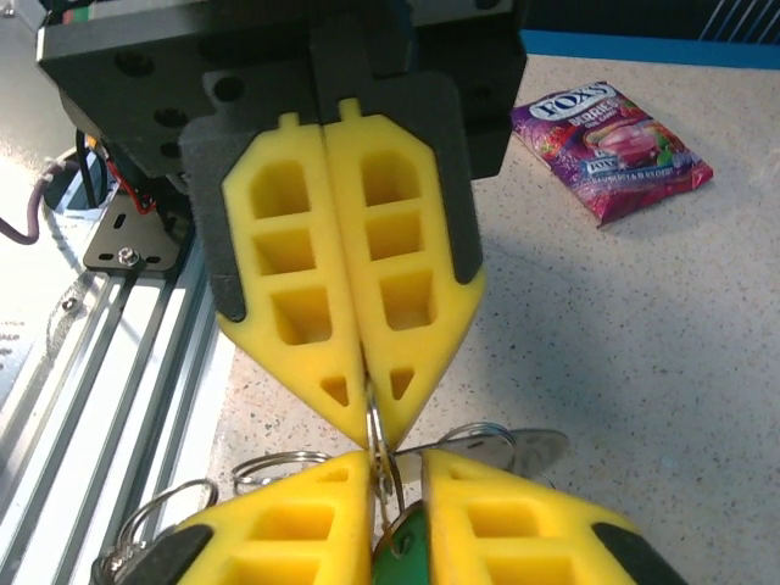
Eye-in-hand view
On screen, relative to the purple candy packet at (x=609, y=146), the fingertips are lower.
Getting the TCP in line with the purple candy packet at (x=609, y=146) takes 18.6 cm right and 0.7 cm up.
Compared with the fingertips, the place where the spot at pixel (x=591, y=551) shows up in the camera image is lower.
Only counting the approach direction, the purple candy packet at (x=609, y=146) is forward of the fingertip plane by 36.0 cm.
